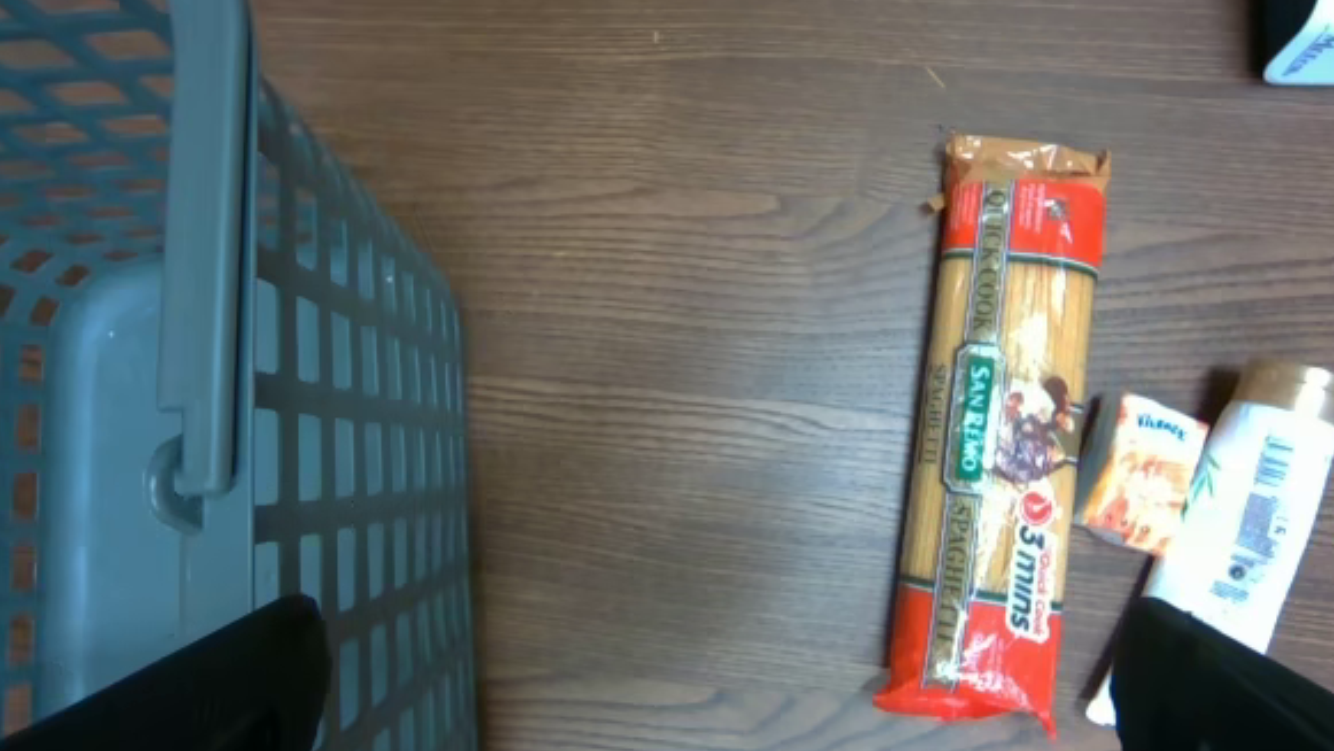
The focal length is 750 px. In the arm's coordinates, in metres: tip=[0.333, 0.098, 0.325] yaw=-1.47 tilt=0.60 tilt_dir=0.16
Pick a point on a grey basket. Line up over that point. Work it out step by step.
Grey basket: at (219, 453)
Where the gripper would land: (727, 516)
Gap right in the image ≈ -0.106 m
Gap up in the image ≈ 0.024 m
Image right, in the arm's axes = (cos(yaw), sin(yaw)) = (cos(-1.47), sin(-1.47)) = (0.101, -0.995)
Image up, in the arm's axes = (-sin(yaw), cos(yaw)) = (0.995, 0.101)
Move = gap right × image right + gap up × image up = -0.106 × (0.101, -0.995) + 0.024 × (0.995, 0.101) = (0.013, 0.108) m
Goal = tip + move = (0.333, 0.098) + (0.013, 0.108) = (0.346, 0.206) m
Distance to move = √(0.013² + 0.108²) = 0.109 m
Lined up already (within 0.02 m)? 0.109 ≥ 0.02, so no
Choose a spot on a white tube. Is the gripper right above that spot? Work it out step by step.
White tube: at (1224, 570)
Where the gripper would land: (727, 516)
Gap right in the image ≈ 0.254 m
Gap up in the image ≈ -0.023 m
Image right, in the arm's axes = (cos(yaw), sin(yaw)) = (cos(-1.47), sin(-1.47)) = (0.101, -0.995)
Image up, in the arm's axes = (-sin(yaw), cos(yaw)) = (0.995, 0.101)
Move = gap right × image right + gap up × image up = 0.254 × (0.101, -0.995) + (-0.023) × (0.995, 0.101) = (0.003, -0.255) m
Goal = tip + move = (0.333, 0.098) + (0.003, -0.255) = (0.336, -0.157) m
Distance to move = √(0.003² + (-0.255)²) = 0.255 m
Lined up (within 0.02 m)? 0.255 ≥ 0.02, so no
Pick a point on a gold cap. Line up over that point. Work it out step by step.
Gold cap: at (1296, 386)
Where the gripper would land: (727, 516)
Gap right in the image ≈ 0.286 m
Gap up in the image ≈ 0.070 m
Image right, in the arm's axes = (cos(yaw), sin(yaw)) = (cos(-1.47), sin(-1.47)) = (0.101, -0.995)
Image up, in the arm's axes = (-sin(yaw), cos(yaw)) = (0.995, 0.101)
Move = gap right × image right + gap up × image up = 0.286 × (0.101, -0.995) + 0.070 × (0.995, 0.101) = (0.099, -0.277) m
Goal = tip + move = (0.333, 0.098) + (0.099, -0.277) = (0.432, -0.179) m
Distance to move = √(0.099² + (-0.277)²) = 0.294 m
Lined up already (within 0.02 m)? 0.294 ≥ 0.02, so no
